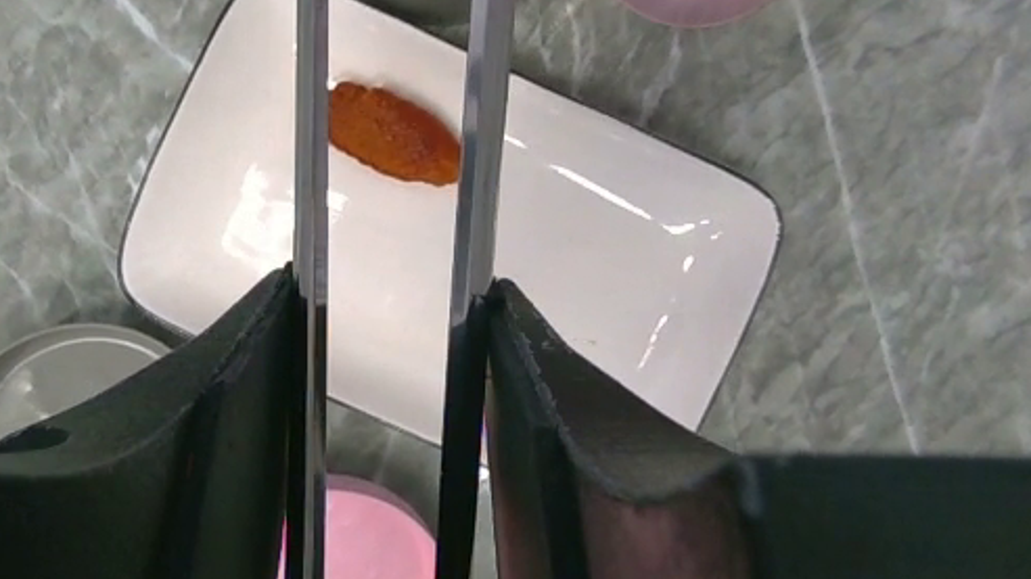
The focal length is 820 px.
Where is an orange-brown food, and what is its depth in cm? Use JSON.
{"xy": [387, 132], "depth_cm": 34.2}
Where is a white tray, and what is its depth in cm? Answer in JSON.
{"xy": [638, 247], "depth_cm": 35.8}
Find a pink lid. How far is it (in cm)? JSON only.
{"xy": [379, 546], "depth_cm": 36.3}
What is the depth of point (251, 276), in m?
0.350
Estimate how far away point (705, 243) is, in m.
0.354
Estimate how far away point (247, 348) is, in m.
0.105
